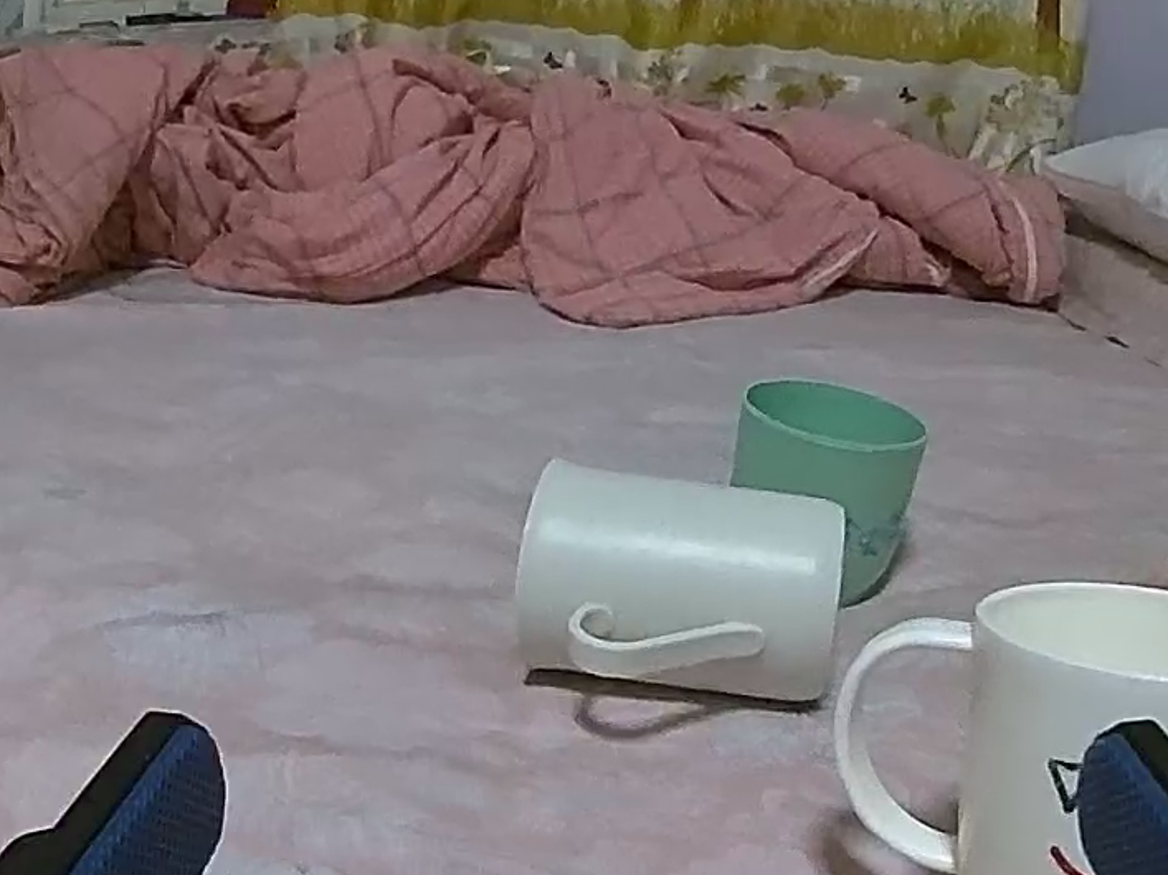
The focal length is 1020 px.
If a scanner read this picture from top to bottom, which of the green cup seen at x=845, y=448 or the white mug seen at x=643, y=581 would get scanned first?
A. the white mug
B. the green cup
B. the green cup
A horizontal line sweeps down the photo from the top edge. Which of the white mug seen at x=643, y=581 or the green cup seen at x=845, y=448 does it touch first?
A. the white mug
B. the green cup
B. the green cup
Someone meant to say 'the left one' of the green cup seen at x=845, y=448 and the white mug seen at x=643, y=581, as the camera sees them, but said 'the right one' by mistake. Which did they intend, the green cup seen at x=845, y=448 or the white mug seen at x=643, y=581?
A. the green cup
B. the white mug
B. the white mug
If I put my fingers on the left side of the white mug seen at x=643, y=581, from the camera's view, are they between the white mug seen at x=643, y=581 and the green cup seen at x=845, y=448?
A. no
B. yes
A. no
